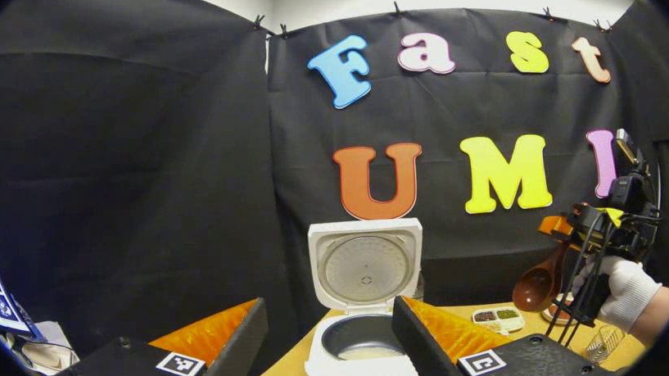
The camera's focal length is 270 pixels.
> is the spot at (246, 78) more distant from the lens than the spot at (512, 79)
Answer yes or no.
yes
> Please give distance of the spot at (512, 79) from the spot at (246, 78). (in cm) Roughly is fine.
approx. 102 centimeters
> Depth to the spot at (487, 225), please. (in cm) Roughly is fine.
approx. 75 centimeters
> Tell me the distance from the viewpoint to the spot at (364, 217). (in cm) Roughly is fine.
approx. 90 centimeters
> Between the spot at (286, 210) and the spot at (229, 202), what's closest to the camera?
the spot at (229, 202)
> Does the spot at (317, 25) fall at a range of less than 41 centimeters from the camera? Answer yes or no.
no
